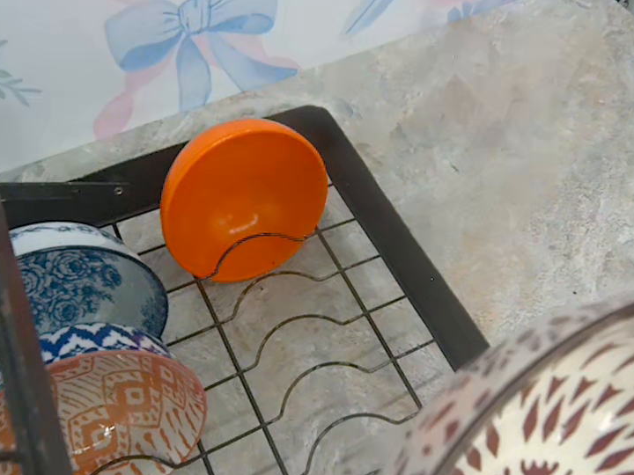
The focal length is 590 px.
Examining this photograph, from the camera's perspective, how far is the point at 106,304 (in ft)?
1.241

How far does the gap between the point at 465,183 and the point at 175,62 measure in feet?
0.844

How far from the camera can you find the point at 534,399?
126 mm

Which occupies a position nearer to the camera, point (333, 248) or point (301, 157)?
point (301, 157)

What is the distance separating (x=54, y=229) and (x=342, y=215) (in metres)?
0.216

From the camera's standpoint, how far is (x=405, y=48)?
58.9 centimetres

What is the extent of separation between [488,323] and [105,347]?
0.870 ft

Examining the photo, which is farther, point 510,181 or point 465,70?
point 465,70

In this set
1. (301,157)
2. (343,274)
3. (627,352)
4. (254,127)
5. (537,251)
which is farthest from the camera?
(537,251)

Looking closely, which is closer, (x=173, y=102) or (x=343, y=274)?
(x=343, y=274)

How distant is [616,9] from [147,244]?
0.552 meters

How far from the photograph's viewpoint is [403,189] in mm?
487

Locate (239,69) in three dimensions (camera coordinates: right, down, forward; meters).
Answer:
(-0.067, -0.137, 0.535)

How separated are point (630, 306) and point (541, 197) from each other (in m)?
0.420

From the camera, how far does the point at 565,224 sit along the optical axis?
472 mm

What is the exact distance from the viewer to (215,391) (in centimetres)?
37.6

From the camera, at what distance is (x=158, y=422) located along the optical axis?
339 mm

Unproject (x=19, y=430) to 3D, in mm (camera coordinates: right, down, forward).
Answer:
(-58, 36, 117)

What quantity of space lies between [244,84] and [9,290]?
436 mm

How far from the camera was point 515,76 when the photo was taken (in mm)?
571

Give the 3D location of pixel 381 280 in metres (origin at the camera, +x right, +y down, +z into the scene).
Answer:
(0.048, 0.030, 0.432)

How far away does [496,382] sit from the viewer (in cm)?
8.4

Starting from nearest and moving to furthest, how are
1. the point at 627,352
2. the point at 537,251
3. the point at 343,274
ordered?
the point at 627,352 → the point at 343,274 → the point at 537,251
